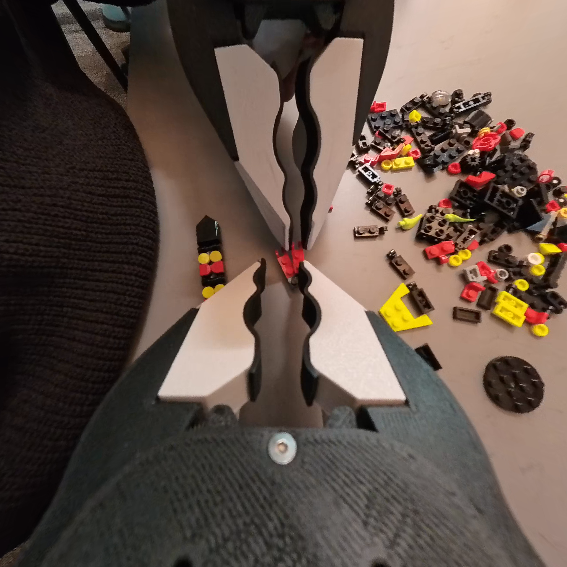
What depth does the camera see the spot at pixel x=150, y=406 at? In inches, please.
About 2.4 inches
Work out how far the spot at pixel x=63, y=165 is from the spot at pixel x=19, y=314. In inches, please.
About 3.6 inches
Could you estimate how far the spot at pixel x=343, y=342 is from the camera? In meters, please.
About 0.079 meters
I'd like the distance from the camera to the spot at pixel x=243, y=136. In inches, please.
About 4.4 inches
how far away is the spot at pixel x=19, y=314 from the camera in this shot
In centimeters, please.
About 12.5 centimeters
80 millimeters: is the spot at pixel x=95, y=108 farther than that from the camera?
Yes
